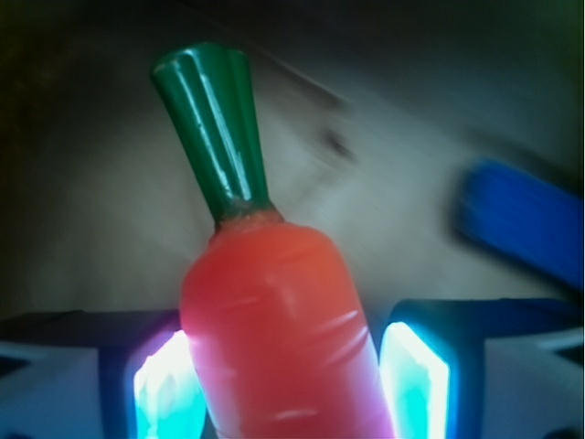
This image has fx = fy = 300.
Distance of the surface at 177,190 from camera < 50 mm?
no
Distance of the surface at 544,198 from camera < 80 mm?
no
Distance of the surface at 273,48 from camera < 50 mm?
no
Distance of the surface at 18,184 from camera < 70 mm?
no
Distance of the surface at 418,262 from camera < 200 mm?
yes
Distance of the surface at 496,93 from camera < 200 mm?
yes
